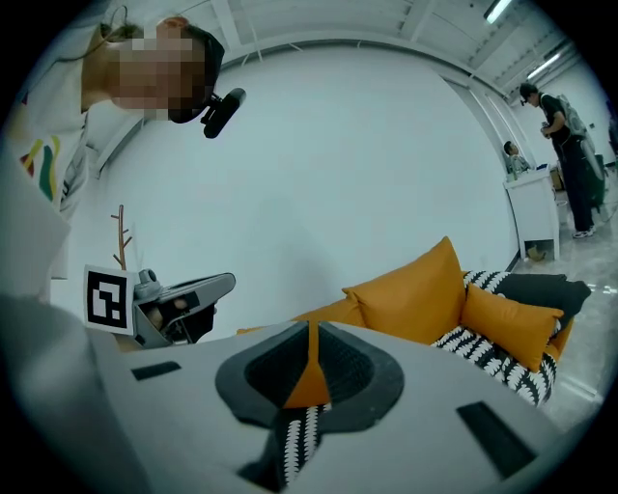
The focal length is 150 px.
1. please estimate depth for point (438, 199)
685 millimeters.
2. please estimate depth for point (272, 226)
668 millimeters.
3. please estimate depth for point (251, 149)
682 millimeters.
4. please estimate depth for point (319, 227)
670 millimeters.
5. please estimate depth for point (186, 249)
663 millimeters.
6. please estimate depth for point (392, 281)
482 millimeters.
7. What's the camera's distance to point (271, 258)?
Approximately 660 millimeters.
